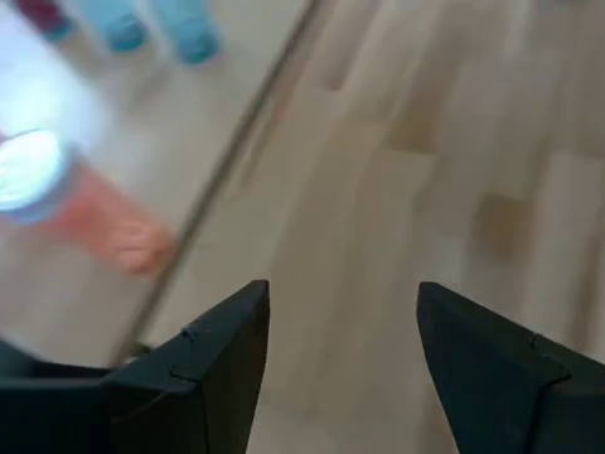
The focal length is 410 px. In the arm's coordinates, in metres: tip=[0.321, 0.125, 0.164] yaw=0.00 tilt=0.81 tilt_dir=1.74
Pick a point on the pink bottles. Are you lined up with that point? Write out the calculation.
Pink bottles: at (22, 177)
Where the gripper would land if lowered vertically: (377, 374)
Gap right in the picture ≈ -0.131 m
Gap up in the picture ≈ 0.060 m
Picture right, in the arm's axes = (cos(yaw), sin(yaw)) = (cos(0.00), sin(0.00)) = (1.000, 0.000)
Picture up, in the arm's axes = (-sin(yaw), cos(yaw)) = (0.000, 1.000)
Move = gap right × picture right + gap up × picture up = -0.131 × (1.000, 0.000) + 0.060 × (0.000, 1.000) = (-0.131, 0.060) m
New position = tip + move = (0.321, 0.125) + (-0.131, 0.060) = (0.190, 0.185) m
Distance to move = √((-0.131)² + 0.060²) = 0.144 m
Lined up (within 0.02 m)? 0.144 ≥ 0.02, so no
